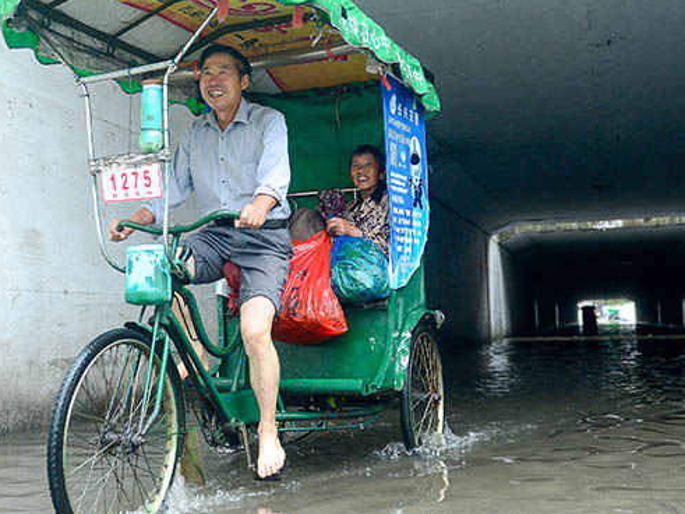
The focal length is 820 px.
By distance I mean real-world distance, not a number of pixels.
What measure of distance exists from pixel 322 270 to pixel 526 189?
13999 mm

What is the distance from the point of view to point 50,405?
5.58 meters

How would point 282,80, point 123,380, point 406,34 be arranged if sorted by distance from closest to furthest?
point 123,380, point 282,80, point 406,34

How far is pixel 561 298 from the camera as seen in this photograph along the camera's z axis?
48.0 meters

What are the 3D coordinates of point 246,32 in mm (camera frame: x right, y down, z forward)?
(-464, -1078, 3901)

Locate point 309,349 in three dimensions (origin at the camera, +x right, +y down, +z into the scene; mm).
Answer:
(-174, 475, 4217)

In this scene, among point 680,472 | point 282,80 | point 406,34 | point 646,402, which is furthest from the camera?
point 406,34

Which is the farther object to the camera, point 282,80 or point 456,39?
point 456,39

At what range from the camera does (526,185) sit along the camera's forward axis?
1683cm

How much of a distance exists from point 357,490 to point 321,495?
160mm

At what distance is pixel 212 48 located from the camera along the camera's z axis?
3503 millimetres

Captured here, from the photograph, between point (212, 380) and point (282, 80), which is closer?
point (212, 380)

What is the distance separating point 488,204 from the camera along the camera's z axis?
18831 millimetres

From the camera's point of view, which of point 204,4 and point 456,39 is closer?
point 204,4

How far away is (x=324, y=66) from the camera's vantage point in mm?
4408

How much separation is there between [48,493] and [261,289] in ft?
4.28

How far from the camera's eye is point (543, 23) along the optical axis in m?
8.26

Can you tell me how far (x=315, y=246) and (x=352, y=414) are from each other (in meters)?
0.85

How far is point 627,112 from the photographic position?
37.7 feet

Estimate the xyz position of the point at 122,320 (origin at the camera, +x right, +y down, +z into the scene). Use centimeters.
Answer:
(-175, 50, 646)

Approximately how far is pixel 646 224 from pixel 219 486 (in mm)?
21609

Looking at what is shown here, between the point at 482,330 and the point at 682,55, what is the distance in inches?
523

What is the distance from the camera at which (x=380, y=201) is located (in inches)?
178
